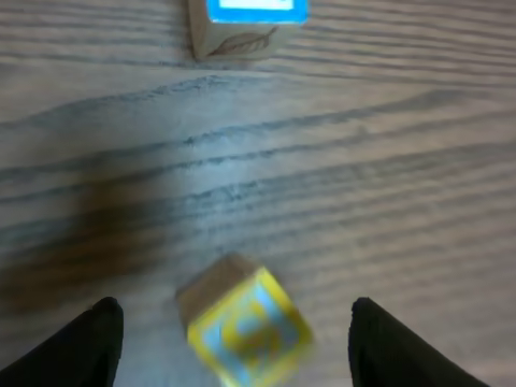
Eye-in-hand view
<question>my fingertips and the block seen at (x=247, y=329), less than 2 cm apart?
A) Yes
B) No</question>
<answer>A</answer>
